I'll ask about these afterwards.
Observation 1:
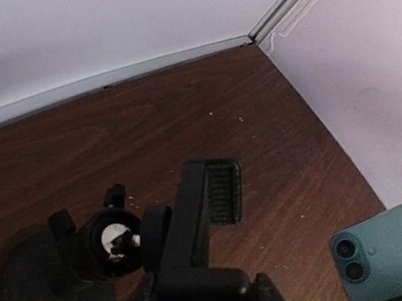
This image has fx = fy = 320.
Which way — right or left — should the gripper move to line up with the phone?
right
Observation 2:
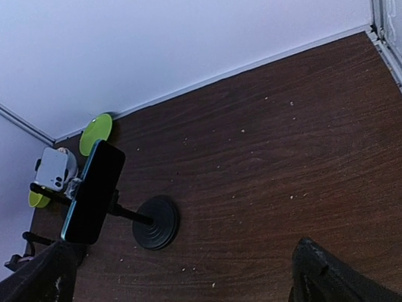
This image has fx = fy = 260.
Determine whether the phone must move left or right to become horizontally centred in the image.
right
